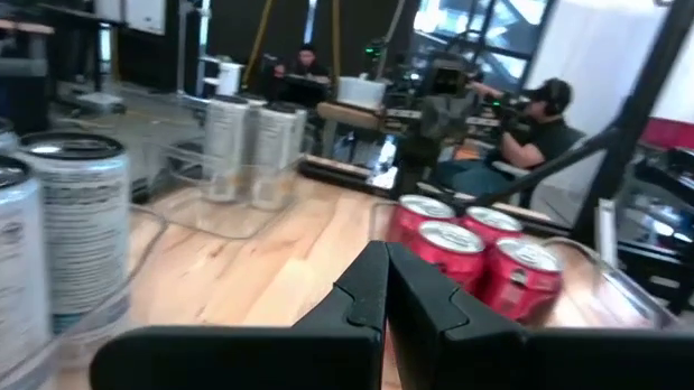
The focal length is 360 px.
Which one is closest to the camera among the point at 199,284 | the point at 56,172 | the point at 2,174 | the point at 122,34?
the point at 2,174

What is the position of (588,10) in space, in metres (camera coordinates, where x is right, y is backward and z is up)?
(2.076, -3.070, 1.590)

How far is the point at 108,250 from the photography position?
243 mm

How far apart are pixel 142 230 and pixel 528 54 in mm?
3648

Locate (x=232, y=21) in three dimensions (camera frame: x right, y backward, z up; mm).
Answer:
(-1110, -3517, 1679)

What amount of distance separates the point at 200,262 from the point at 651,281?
864 mm

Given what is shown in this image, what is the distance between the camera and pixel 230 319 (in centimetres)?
30.3

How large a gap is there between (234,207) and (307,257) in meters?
0.136

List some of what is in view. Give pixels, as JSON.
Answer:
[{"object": "headset", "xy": [554, 95]}]

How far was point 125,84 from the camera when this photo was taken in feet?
12.894

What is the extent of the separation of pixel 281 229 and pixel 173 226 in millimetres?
124

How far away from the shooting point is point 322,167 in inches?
27.26

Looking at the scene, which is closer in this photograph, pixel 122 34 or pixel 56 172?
pixel 56 172

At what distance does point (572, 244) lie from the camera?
1.926 ft

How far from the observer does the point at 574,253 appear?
565 mm

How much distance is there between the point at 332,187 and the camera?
61.5cm

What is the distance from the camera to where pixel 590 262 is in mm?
546

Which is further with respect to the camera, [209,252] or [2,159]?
[209,252]
